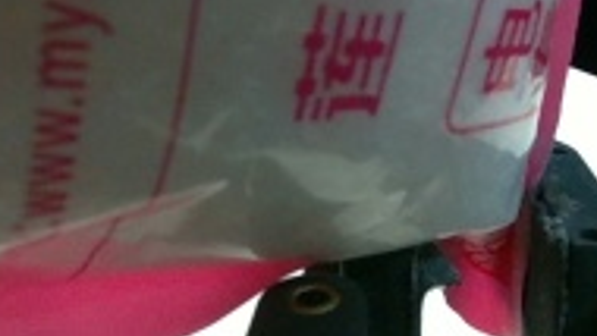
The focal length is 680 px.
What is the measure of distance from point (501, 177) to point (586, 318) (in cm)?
1.8

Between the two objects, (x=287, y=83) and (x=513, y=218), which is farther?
(x=513, y=218)

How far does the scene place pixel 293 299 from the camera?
73mm

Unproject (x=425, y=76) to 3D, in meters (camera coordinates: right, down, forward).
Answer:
(0.012, -0.009, 0.064)

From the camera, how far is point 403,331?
0.083m

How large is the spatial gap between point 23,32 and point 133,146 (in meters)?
0.012

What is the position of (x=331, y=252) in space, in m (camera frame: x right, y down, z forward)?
(0.004, 0.009, 0.076)

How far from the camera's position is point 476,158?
2.90 inches

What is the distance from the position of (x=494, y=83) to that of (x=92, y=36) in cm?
3.9

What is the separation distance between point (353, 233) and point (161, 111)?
0.090 ft

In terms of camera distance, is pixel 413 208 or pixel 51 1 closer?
pixel 51 1

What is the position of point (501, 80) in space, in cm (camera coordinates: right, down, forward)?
(2.1, -0.9, 6.9)

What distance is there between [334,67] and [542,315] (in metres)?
0.041

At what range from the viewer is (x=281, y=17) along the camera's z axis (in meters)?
0.055

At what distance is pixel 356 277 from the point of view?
8.1 cm

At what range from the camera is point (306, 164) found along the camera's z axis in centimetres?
6.6

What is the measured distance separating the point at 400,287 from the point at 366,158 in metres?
0.021

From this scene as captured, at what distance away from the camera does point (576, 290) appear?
0.072 metres

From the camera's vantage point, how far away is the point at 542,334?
7.9 cm

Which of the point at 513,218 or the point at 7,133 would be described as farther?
the point at 513,218

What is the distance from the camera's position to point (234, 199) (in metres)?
0.066
